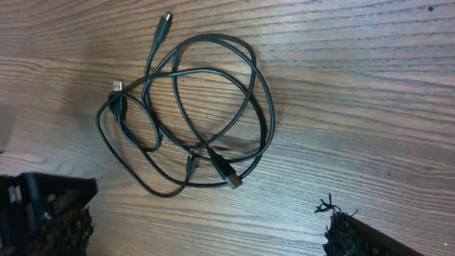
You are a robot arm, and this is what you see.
Query: How far in front of the tool tip does the small plug at (x=223, y=166) sit along the tool axis, ignoring sideways offset (mm)? No need to be exact.
Result: 135 millimeters
Query: left or right of the gripper, the small plug at (x=223, y=166)?
Result: right
